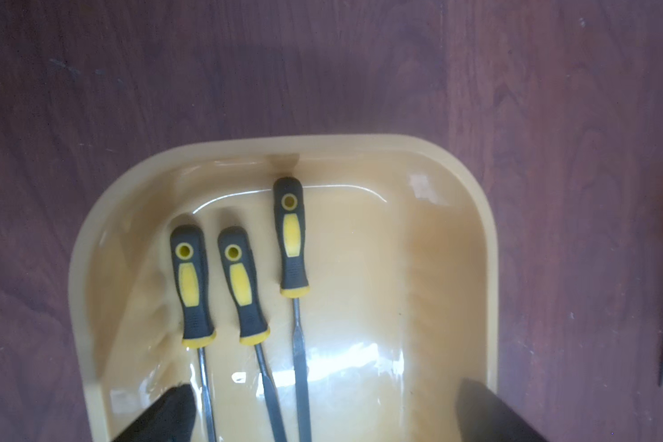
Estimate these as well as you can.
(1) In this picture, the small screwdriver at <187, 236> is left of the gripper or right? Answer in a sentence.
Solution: To grasp the small screwdriver at <187, 236>, the jaws have to slide left.
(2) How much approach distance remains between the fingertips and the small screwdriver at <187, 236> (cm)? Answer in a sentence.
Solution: Moving straight along its axis, the tool tip reaches the level of the small screwdriver at <187, 236> after 7.5 cm.
